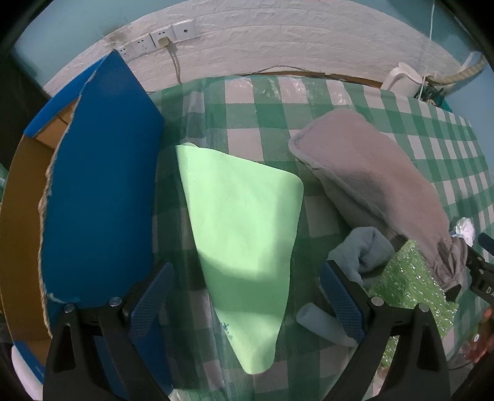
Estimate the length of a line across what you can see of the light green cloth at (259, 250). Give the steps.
Actual size ≈ 7.3 cm
Edges: (200, 263), (294, 243)
Size in the image = √((294 − 200)² + (263 − 243)²) = 96 px
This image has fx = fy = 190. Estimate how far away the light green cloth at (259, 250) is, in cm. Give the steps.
Depth = focal length × actual size ÷ size in the image = 190 × 7.3 ÷ 96 = 14.4 cm
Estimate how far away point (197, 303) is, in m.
0.134
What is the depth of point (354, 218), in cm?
13.6
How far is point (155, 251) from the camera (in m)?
0.154
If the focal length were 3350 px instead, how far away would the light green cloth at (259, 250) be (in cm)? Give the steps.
Depth = focal length × actual size ÷ size in the image = 3350 × 7.3 ÷ 96 = 254.7 cm
